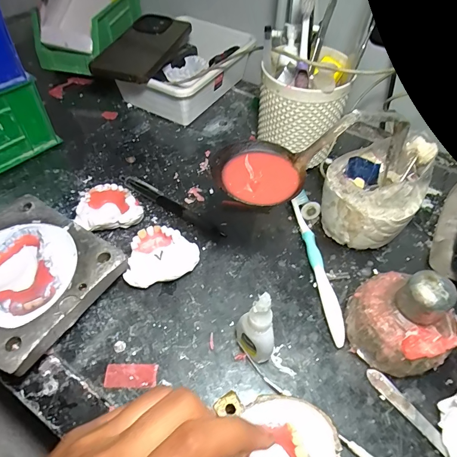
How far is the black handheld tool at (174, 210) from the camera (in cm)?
37.4
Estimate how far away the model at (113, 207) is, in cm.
35.5
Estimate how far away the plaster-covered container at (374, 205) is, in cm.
33.0
